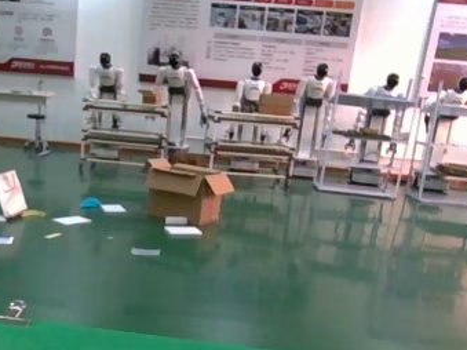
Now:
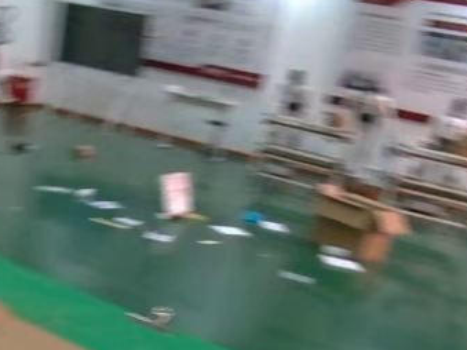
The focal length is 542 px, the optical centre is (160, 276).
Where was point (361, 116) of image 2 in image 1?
[173, 90]
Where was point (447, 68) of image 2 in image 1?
[239, 36]
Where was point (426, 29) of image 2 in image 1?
[215, 2]
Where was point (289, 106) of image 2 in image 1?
[104, 90]
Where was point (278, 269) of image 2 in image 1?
[126, 248]
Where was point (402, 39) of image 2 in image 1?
[196, 13]
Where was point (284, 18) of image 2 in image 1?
[81, 3]
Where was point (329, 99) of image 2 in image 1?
[141, 78]
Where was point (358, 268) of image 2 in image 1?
[199, 231]
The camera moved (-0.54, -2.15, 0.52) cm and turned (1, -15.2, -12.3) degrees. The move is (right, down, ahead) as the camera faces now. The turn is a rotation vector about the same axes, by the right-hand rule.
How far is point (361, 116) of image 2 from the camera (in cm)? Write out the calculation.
Same point in image 1: (173, 90)
Lens distortion: small
Without the rotation = (173, 90) rotated by (-1, 15.2, 12.3) degrees = (361, 114)
Disparity in y = 114 − 116 = -2 px, too small to triangulate
Depth ≈ 563.6 cm
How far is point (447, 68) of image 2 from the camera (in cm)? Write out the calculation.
Same point in image 1: (239, 36)
Lens distortion: small
Without the rotation = (239, 36) rotated by (-1, 15.2, 12.3) degrees = (448, 66)
Disparity in y = 66 − 68 = -2 px, too small to triangulate
Depth ≈ 535.7 cm
